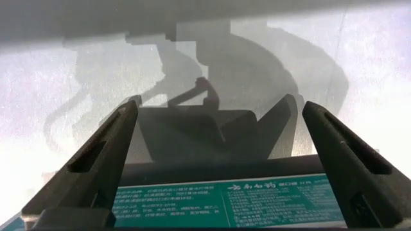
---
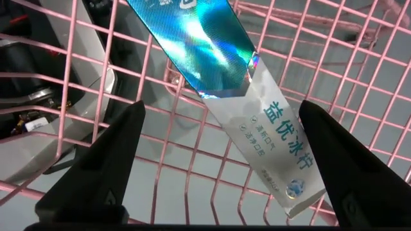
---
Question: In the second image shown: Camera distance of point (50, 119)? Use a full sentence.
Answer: Point (50, 119) is at a depth of 61.6 centimetres.

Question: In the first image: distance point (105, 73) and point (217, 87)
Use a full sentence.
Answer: The actual distance between point (105, 73) and point (217, 87) is close to 7.6 centimetres.

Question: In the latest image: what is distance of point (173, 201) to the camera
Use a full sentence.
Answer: In camera coordinates, point (173, 201) has a depth of 73.5 centimetres.

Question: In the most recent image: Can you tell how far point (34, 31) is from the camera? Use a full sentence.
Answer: Seen from the camera, point (34, 31) lies at a depth of 53.0 centimetres.

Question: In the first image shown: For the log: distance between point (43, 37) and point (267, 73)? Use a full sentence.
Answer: The 3D distance between point (43, 37) and point (267, 73) comes to 14.6 centimetres.

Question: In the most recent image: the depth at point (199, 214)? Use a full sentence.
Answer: Point (199, 214) sits 72.5 centimetres from the camera.

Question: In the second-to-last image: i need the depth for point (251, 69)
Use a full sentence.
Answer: Looking through the camera, point (251, 69) is about 14.4 centimetres away.

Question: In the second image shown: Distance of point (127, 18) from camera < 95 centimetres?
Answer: Yes.

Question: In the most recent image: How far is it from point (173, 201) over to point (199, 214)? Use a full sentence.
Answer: The distance from point (173, 201) to point (199, 214) is 9.9 centimetres.

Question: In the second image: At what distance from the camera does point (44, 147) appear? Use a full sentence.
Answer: From where the picture was taken, point (44, 147) is about 60.1 centimetres away.

